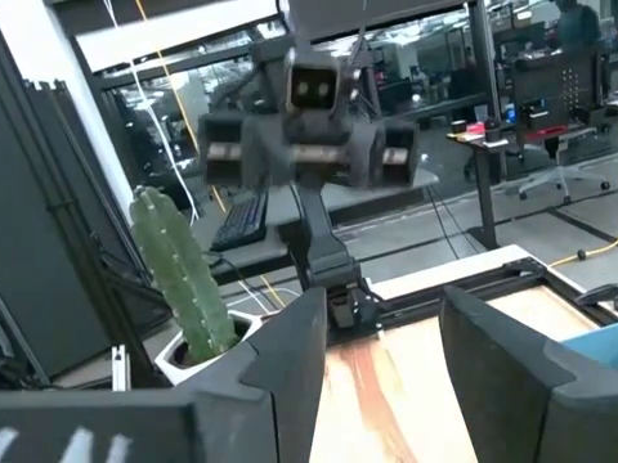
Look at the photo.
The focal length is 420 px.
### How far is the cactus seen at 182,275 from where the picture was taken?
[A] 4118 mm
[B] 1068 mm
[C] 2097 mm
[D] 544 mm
D

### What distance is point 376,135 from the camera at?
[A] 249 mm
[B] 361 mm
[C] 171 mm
B

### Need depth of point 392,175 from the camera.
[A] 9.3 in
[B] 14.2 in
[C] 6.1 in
B

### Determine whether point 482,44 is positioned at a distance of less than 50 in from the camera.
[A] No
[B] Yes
A

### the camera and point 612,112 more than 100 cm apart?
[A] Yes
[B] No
A

